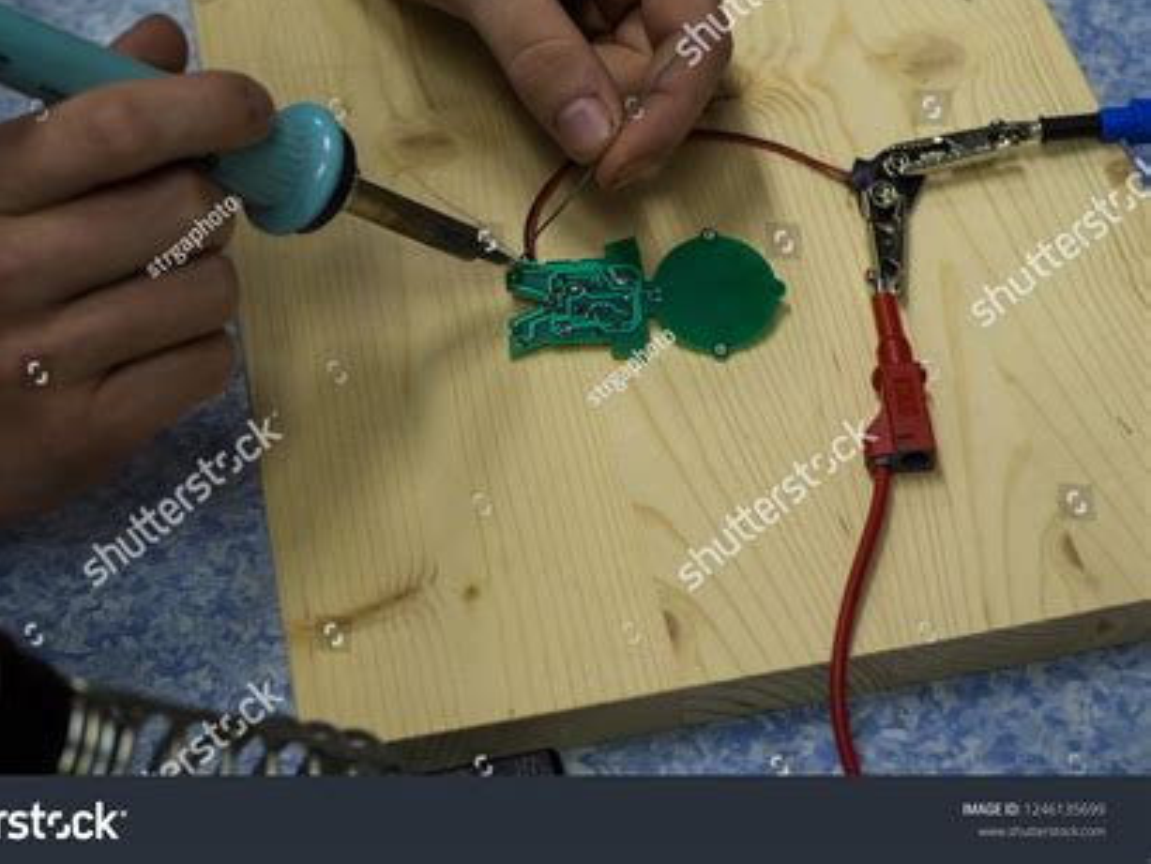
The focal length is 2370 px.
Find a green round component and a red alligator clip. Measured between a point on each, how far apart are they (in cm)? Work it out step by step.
Green round component: at (716, 294), depth ≈ 68.5 cm
Red alligator clip: at (899, 398), depth ≈ 65.8 cm
Difference across the image ≈ 5.6 cm
Depth difference = 68.5 - 65.8 = 2.7 cm
Distance = √(difference across the image² + depth difference²) = √(5.6² + 2.7²) = 6.2 cm
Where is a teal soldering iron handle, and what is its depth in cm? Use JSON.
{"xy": [74, 63], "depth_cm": 58.7}
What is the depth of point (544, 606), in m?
0.640
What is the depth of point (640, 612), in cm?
63.9
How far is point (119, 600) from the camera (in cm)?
66.5
